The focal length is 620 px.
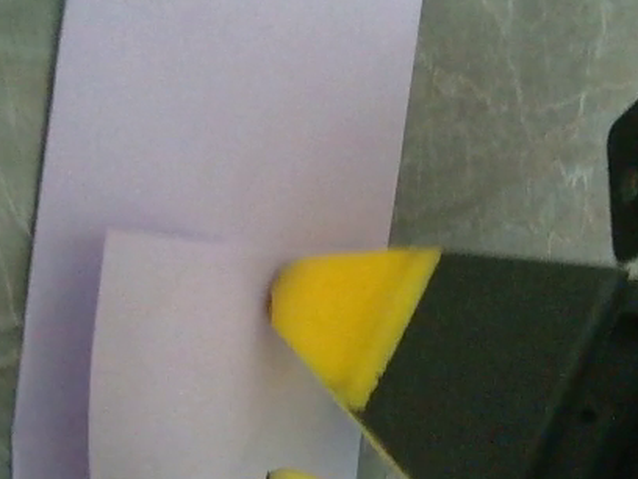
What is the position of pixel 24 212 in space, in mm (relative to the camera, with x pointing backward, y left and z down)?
(-100, 50, -5)

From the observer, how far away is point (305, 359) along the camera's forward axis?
0.124 meters

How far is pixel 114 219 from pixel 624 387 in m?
0.102

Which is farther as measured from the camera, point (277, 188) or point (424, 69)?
point (424, 69)

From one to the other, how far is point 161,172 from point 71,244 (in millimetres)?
23

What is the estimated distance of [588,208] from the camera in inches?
10.90

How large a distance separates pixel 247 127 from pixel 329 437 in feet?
0.277

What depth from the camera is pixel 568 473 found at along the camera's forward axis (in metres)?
0.111

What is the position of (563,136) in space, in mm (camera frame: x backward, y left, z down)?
(-251, -95, -40)

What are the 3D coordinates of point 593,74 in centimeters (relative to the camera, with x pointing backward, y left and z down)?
(-26.6, -11.2, -6.8)

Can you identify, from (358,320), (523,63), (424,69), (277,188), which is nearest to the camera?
(358,320)

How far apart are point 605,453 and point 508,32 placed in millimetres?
145

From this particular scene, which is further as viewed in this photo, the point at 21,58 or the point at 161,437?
the point at 161,437

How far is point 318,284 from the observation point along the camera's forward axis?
132 mm

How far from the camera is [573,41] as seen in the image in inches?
9.80

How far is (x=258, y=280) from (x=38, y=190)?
0.054 m

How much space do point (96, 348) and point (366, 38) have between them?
4.00 inches

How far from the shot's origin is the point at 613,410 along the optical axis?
11.8cm

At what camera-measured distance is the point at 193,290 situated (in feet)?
0.416

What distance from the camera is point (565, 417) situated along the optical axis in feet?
0.366

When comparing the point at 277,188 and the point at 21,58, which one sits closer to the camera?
the point at 21,58

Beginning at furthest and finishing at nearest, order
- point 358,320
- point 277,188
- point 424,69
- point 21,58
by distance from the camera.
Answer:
point 424,69 > point 277,188 > point 358,320 > point 21,58

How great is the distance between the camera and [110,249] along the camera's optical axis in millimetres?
112
